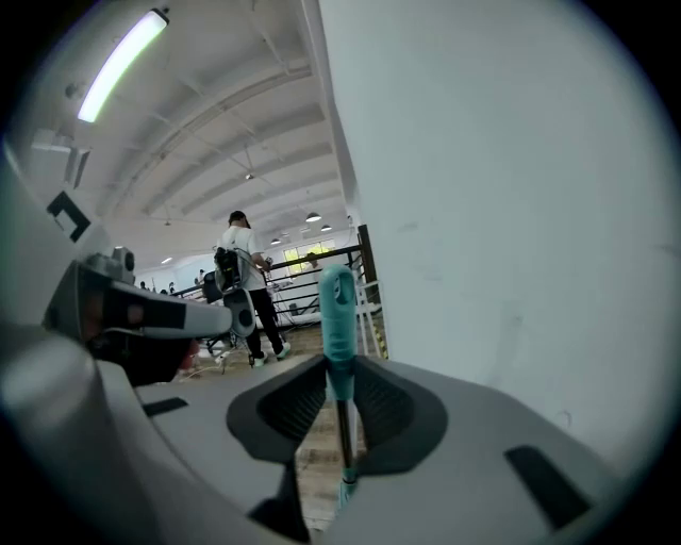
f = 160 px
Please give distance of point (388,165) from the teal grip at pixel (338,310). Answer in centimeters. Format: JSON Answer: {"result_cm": 38.7}
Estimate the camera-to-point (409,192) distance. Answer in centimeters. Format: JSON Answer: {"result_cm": 26.8}
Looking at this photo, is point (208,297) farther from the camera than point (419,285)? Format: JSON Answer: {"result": true}
